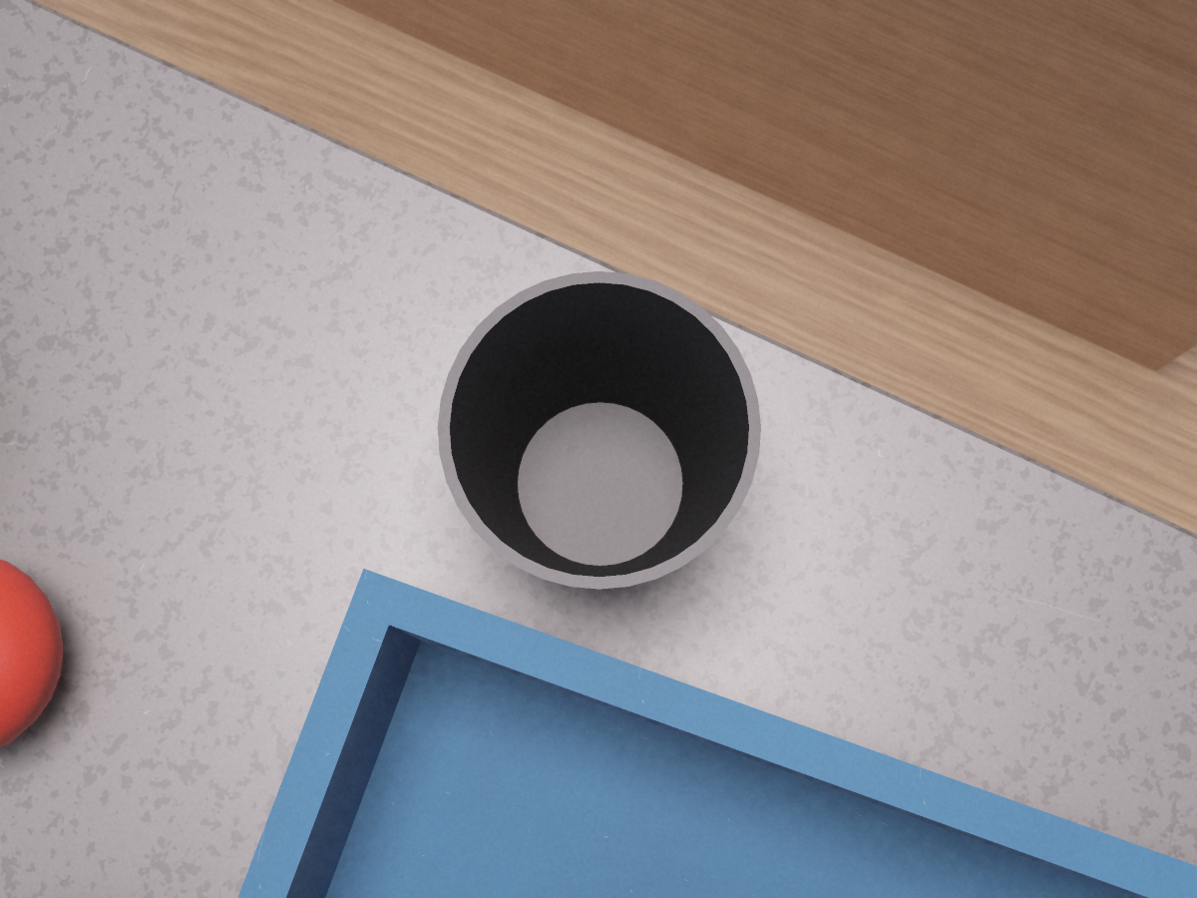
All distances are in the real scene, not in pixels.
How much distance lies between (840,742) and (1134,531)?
0.142m

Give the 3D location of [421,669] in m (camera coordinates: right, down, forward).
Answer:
(-0.053, 0.066, 0.470)

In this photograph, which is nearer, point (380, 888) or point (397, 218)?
point (380, 888)

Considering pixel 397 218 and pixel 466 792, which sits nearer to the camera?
pixel 466 792

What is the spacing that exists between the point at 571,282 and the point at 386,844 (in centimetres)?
18.0

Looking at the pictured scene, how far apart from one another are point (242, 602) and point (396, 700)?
0.058 m

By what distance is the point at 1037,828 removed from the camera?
391mm

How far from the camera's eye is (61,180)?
50.0cm

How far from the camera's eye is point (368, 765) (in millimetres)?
452

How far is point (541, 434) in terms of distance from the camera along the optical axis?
481mm

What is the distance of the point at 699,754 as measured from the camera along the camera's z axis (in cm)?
46.5

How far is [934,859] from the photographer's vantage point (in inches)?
18.09

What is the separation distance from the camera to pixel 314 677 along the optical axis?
18.59 inches

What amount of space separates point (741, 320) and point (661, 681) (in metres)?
0.933

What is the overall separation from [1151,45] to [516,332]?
58.5cm

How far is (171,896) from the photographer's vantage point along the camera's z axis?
461 mm

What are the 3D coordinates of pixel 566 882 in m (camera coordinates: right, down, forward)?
(-0.010, 0.127, 0.459)

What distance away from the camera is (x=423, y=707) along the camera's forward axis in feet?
1.534

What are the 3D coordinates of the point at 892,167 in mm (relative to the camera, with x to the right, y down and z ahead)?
(218, -209, 1158)

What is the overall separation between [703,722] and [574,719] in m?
0.080
